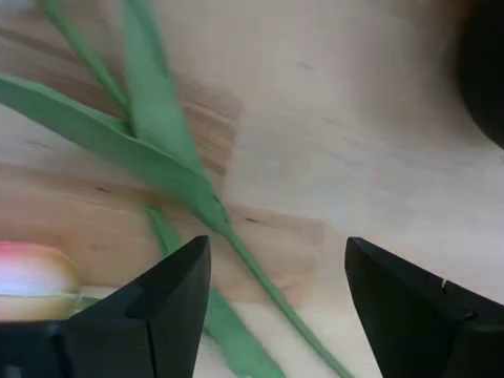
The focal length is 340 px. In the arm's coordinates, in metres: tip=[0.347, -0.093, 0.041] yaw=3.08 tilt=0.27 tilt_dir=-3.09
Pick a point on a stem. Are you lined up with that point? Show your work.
Stem: at (230, 235)
Where the gripper would land: (241, 200)
Offset right in the image ≈ -0.006 m
Offset up in the image ≈ -0.017 m
Image right, in the arm's axes = (cos(yaw), sin(yaw)) = (cos(3.08), sin(3.08)) = (-0.998, 0.062)
Image up, in the arm's axes = (-sin(yaw), cos(yaw)) = (-0.062, -0.998)
Move = offset right · image right + offset up · image up = -0.006 · (-0.998, 0.062) + (-0.017) · (-0.062, -0.998) = (0.007, 0.017) m
New position = tip + move = (0.347, -0.093) + (0.007, 0.017) = (0.354, -0.076) m
Distance to move = √(0.007² + 0.017²) = 0.018 m
Lined up (within 0.02 m)? 0.018 < 0.02, so yes
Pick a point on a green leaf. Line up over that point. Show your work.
Green leaf: at (158, 116)
Where the gripper would land: (241, 200)
Offset right in the image ≈ -0.034 m
Offset up in the image ≈ 0.039 m
Image right, in the arm's axes = (cos(yaw), sin(yaw)) = (cos(3.08), sin(3.08)) = (-0.998, 0.062)
Image up, in the arm's axes = (-sin(yaw), cos(yaw)) = (-0.062, -0.998)
Move = offset right · image right + offset up · image up = -0.034 · (-0.998, 0.062) + 0.039 · (-0.062, -0.998) = (0.032, -0.041) m
New position = tip + move = (0.347, -0.093) + (0.032, -0.041) = (0.379, -0.134) m
Distance to move = √(0.032² + (-0.041)²) = 0.052 m
Lined up to begin with (within 0.02 m)? 0.052 ≥ 0.02, so no
